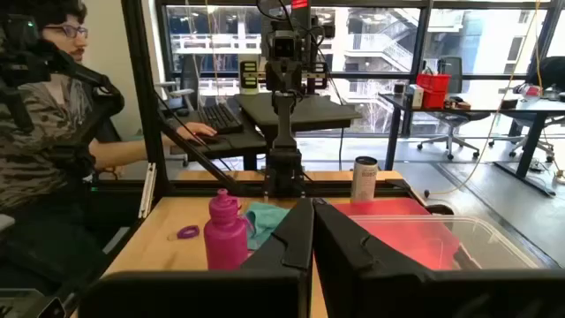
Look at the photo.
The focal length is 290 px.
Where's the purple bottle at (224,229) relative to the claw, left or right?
left

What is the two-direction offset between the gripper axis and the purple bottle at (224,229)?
left: 11.1 cm / down: 20.6 cm

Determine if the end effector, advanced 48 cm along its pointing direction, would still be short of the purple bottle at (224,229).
no

